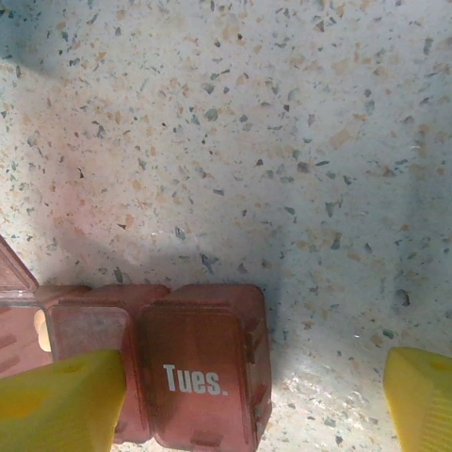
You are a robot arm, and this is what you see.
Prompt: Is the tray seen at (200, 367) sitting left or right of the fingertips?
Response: Left.

